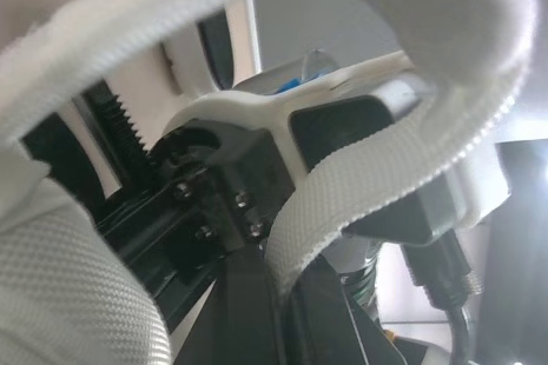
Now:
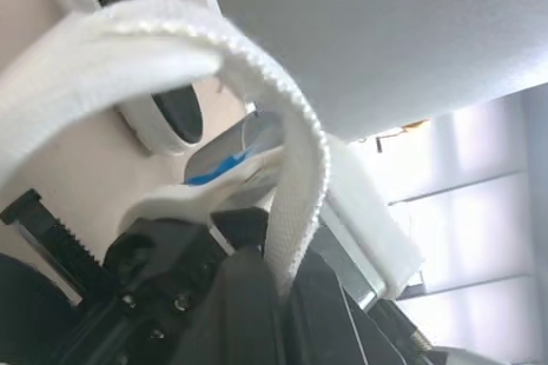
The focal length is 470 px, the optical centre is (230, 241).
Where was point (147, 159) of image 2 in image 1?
[176, 97]
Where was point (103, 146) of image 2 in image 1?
[141, 66]
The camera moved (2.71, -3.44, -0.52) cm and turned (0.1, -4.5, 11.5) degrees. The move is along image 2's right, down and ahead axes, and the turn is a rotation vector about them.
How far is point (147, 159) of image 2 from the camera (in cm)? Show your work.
Same point in image 1: (176, 97)
Lens distortion: small
Without the rotation = (176, 97) rotated by (-0.1, 4.5, -11.5) degrees = (186, 109)
Shift in y = 109 - 159 = -50 px
Pixels from centre = 109 - 241 = -132 px
Depth = (focal length · move down - pixels from centre · move ahead) / shift = (470 · (-3.44) - (-132) · (-0.52)) / (-50) = (-1616.8 - 68.64) / (-50) = -1685.44 / (-50) = 33.7 cm
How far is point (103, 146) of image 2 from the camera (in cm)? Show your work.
Same point in image 1: (141, 66)
Lens distortion: small
Without the rotation = (141, 66) rotated by (-0.1, 4.5, -11.5) degrees = (146, 87)
Shift in y = 87 - 146 = -59 px
Pixels from centre = 87 - 241 = -154 px
Depth = (focal length · move down - pixels from centre · move ahead) / shift = (470 · (-3.44) - (-154) · (-0.52)) / (-59) = (-1616.8 - 80.08) / (-59) = -1696.88 / (-59) = 28.8 cm
